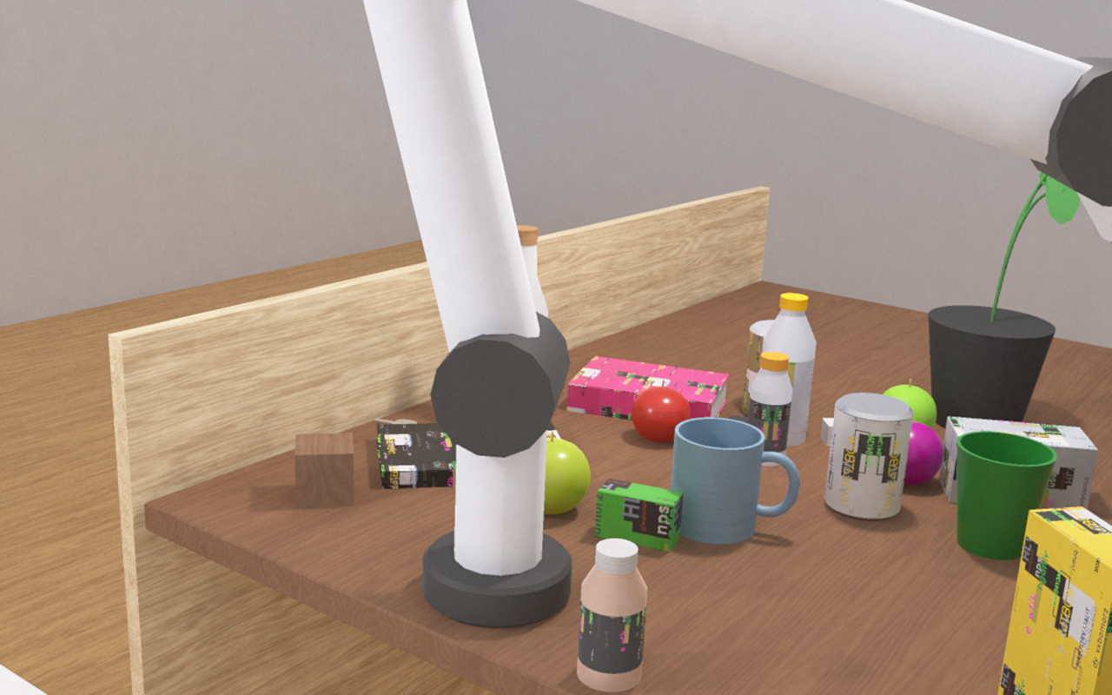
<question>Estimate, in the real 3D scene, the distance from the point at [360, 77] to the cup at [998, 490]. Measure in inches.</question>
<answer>168.3 inches</answer>
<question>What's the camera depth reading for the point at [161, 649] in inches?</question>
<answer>47.5 inches</answer>
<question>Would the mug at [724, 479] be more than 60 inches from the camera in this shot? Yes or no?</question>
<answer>no</answer>
